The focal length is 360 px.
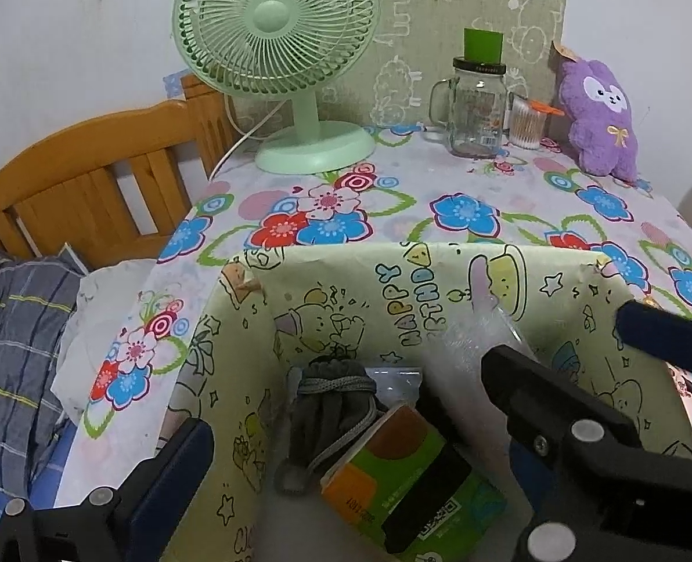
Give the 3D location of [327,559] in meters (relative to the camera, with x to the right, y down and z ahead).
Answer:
(-0.011, 0.134, 0.135)

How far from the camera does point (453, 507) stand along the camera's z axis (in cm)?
12.3

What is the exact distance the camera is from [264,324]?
0.590ft

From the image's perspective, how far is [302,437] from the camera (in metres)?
0.161

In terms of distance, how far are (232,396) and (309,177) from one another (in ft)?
1.147

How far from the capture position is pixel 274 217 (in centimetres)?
37.6

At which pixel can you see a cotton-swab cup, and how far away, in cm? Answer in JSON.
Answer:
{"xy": [526, 120], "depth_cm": 47.0}

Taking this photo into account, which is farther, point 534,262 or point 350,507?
point 534,262

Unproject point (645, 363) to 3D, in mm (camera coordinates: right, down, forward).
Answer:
(129, 31, 110)

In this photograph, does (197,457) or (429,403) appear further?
(429,403)

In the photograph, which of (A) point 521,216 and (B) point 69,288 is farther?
(B) point 69,288

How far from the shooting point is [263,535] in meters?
0.145

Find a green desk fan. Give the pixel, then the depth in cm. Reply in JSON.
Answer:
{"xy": [280, 42], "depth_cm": 29.8}

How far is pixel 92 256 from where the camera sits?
0.735 meters

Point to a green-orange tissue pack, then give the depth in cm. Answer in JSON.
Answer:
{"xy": [413, 494], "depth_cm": 12.4}

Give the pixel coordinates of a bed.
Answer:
[7, 320]

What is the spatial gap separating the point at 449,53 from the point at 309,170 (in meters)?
0.315

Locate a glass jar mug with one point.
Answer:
(471, 106)

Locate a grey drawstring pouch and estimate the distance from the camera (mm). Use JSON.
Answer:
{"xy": [327, 412], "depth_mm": 164}

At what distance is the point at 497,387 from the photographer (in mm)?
92

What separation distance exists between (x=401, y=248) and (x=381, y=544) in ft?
0.423

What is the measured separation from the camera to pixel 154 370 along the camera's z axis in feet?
0.783

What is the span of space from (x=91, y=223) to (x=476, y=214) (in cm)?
80.0
